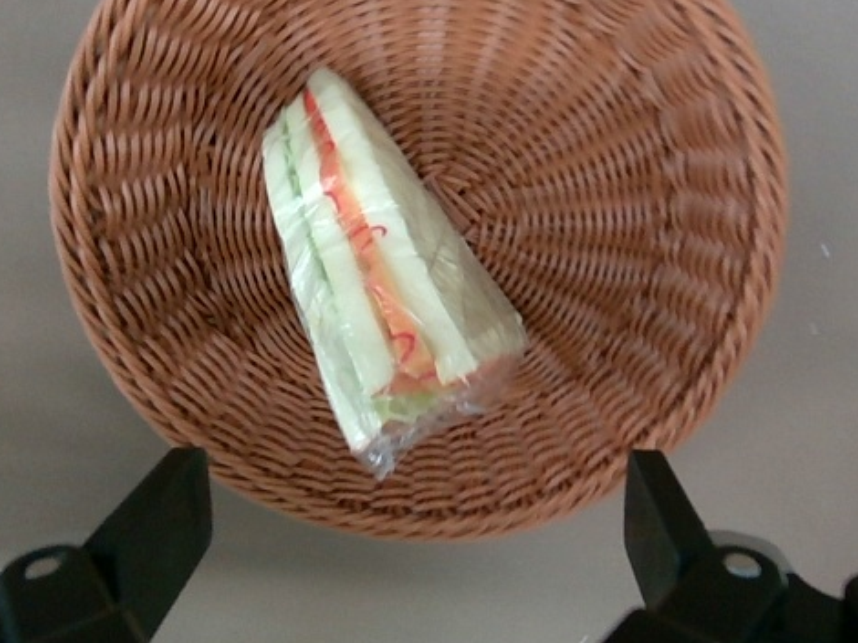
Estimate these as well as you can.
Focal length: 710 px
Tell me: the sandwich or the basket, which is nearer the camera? The sandwich
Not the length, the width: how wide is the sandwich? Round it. 7 cm
